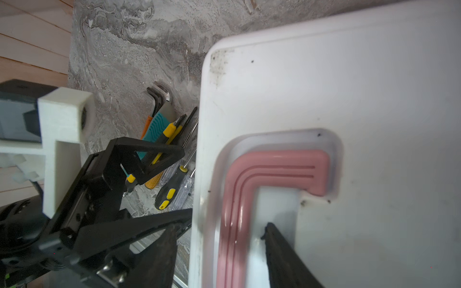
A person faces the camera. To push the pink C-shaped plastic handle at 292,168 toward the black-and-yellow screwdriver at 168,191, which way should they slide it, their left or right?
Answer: Right
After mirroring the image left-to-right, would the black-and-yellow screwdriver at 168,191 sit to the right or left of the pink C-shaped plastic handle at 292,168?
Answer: Right
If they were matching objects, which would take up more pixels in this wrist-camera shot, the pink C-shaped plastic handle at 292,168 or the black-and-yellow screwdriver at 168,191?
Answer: The pink C-shaped plastic handle
